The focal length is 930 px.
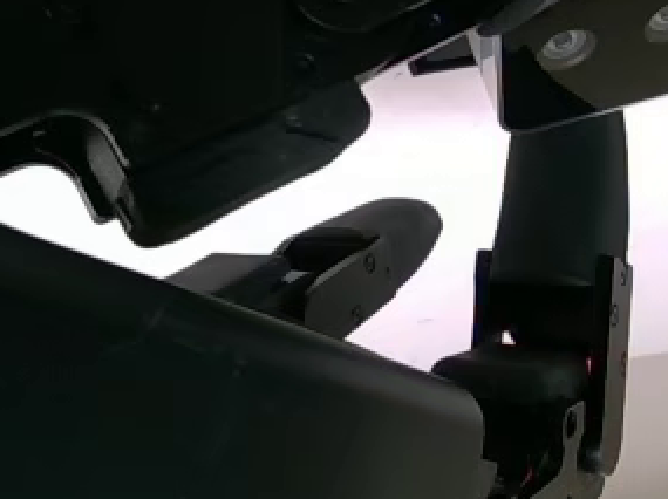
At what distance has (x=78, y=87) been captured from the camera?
3.07 inches

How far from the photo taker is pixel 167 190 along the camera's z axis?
84mm

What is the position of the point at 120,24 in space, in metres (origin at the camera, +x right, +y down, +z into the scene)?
(-0.018, -0.019, 0.079)

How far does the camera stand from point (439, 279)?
448 mm

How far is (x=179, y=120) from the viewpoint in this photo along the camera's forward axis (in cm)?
8.1

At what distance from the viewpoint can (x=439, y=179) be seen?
341 millimetres

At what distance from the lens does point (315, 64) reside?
0.282 ft

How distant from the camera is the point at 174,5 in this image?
0.081 meters

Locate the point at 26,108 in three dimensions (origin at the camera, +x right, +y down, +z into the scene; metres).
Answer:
(-0.025, -0.012, 0.077)

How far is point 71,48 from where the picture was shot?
7.7 centimetres

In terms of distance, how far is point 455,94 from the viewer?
0.281 metres
